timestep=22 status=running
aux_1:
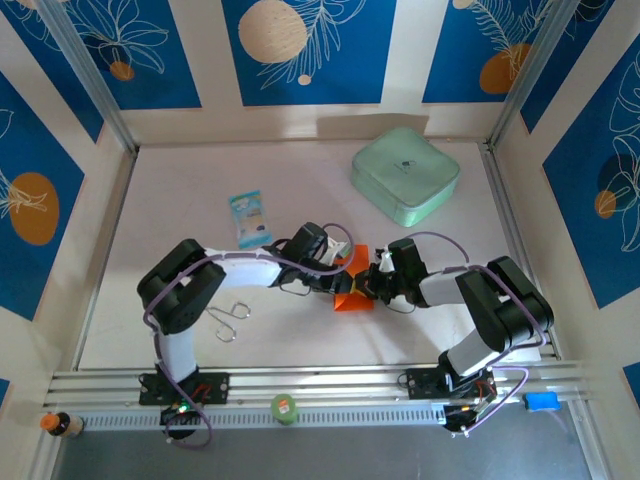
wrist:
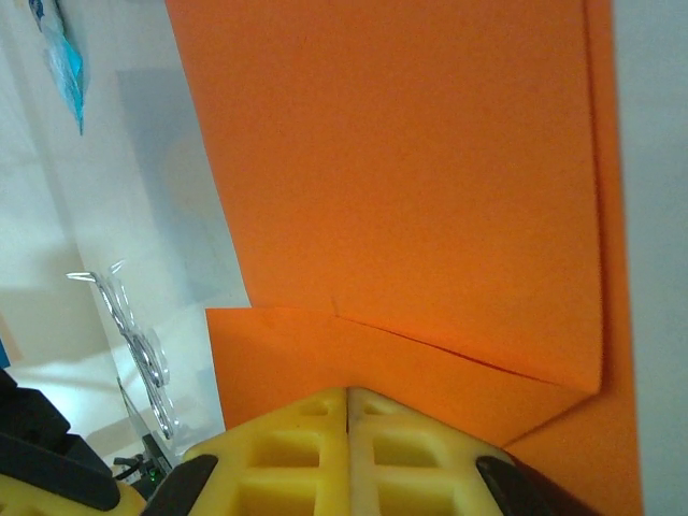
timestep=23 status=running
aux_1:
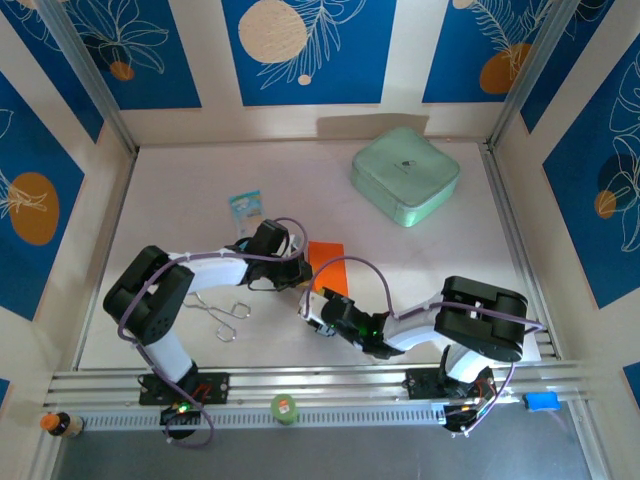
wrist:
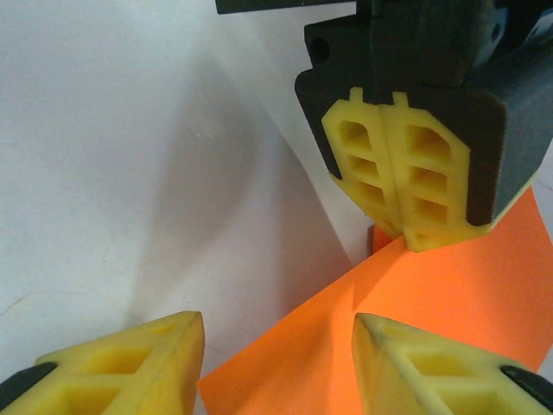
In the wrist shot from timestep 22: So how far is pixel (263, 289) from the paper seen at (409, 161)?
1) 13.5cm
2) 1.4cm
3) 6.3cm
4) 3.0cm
3
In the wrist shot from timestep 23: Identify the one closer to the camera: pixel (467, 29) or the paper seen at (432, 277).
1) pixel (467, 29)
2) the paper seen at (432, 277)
1
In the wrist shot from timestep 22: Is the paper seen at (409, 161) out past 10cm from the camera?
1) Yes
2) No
2
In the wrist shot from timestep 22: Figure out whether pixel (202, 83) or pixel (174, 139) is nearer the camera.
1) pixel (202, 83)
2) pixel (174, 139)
1
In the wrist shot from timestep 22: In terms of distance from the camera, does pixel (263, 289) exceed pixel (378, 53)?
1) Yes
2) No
1
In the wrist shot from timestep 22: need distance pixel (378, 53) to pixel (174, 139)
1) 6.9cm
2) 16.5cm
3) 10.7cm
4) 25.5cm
3
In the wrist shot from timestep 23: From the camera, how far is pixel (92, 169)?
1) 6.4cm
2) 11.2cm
2
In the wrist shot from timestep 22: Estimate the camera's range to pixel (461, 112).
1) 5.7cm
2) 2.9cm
1
